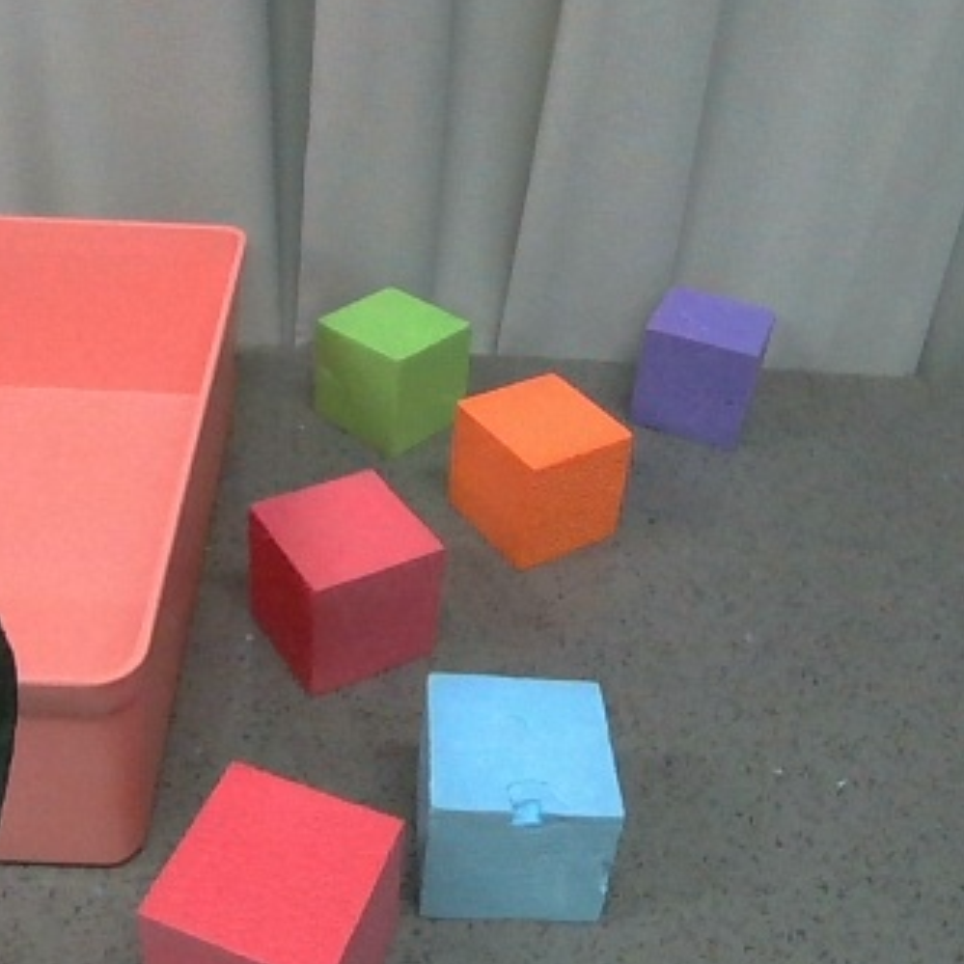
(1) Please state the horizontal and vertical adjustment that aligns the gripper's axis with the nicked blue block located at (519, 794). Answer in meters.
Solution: right: 0.033 meters, down: 0.209 meters
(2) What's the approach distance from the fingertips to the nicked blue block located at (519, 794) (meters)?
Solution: 0.183 meters
